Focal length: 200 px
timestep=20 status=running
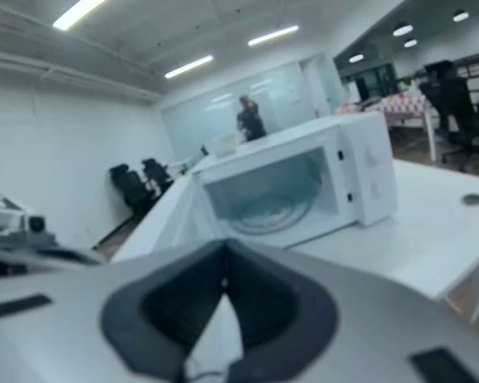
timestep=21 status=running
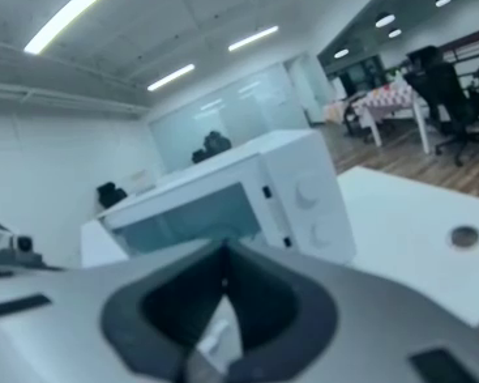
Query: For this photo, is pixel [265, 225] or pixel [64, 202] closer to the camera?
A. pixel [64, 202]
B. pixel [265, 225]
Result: B.
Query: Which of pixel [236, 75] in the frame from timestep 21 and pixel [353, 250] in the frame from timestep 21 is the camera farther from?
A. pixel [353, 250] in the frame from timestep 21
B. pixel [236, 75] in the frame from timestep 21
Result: B.
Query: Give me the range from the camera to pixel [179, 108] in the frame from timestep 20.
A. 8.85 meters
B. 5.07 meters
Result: B.
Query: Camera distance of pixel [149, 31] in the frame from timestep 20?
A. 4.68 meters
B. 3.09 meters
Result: B.
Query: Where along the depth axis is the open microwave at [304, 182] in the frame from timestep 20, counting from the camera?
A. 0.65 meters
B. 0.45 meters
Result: A.
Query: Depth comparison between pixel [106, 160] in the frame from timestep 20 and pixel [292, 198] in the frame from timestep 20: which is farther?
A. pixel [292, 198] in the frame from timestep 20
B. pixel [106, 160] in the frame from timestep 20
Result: B.
